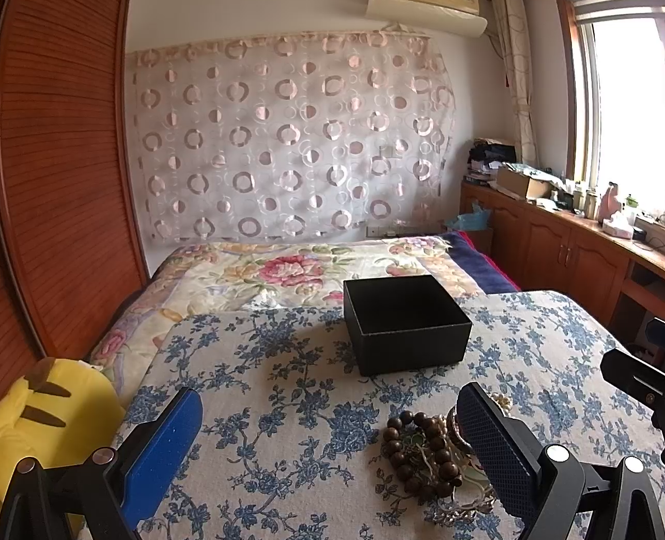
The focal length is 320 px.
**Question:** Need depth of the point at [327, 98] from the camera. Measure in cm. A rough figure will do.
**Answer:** Roughly 193 centimeters from the viewpoint.

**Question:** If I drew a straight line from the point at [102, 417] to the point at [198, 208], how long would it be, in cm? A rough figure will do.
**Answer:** About 187 centimeters.

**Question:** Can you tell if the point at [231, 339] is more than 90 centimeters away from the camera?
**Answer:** No

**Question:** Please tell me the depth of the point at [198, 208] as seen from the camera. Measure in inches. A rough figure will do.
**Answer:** Maybe 82 inches.

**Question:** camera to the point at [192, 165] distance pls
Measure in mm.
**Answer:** The camera is 1965 millimeters from the point at [192, 165].

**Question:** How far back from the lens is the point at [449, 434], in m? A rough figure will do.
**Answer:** 0.23 meters or so.

